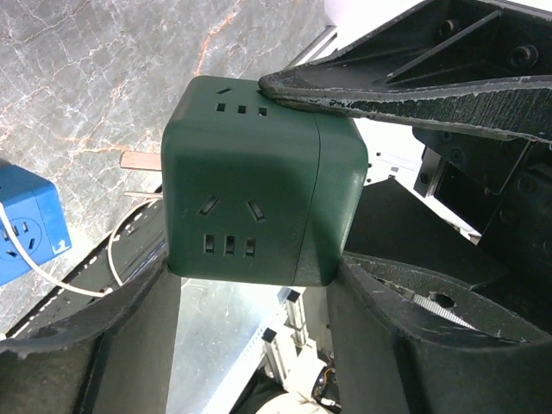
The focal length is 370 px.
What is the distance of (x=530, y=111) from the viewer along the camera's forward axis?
0.10 metres

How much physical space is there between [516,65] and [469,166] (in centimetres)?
4.5

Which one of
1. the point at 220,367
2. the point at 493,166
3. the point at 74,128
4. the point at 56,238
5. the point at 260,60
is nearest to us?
the point at 493,166

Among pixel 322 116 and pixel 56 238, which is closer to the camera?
pixel 322 116

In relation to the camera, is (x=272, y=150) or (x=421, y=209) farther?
(x=421, y=209)

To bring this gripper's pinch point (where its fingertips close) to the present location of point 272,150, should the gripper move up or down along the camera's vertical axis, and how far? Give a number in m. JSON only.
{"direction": "up", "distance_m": 0.034}

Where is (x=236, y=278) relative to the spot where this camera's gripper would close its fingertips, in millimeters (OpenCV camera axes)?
(-4, 5, -26)

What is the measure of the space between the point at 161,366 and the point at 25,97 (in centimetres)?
26.5

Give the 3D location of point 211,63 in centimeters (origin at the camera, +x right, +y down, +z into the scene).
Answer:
(-7.7, -17.1, 44.0)

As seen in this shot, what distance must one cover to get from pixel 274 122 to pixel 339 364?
3.07 inches

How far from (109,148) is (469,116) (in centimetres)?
33.0

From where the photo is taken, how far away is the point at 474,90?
0.333 feet

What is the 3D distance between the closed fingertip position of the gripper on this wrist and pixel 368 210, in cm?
5.9

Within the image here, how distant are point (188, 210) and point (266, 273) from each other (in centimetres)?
3.4

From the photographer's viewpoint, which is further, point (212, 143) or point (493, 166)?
point (493, 166)

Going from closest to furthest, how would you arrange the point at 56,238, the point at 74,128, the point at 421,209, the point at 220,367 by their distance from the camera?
1. the point at 421,209
2. the point at 56,238
3. the point at 74,128
4. the point at 220,367

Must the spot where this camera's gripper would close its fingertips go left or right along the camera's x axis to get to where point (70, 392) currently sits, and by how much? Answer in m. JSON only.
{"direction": "left", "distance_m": 0.022}

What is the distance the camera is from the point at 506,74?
0.402 ft

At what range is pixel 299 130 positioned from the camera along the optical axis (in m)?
0.11

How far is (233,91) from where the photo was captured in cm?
11.9

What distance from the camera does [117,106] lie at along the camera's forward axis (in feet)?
1.14

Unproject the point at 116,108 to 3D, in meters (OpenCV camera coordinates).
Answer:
(-0.152, -0.094, 0.346)

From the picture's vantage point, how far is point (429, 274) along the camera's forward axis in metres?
0.15

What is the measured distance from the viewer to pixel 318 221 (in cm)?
11.3

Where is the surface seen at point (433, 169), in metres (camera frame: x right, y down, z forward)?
(0.075, -0.018, 0.181)

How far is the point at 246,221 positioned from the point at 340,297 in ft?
0.12

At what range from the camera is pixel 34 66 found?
0.27 m
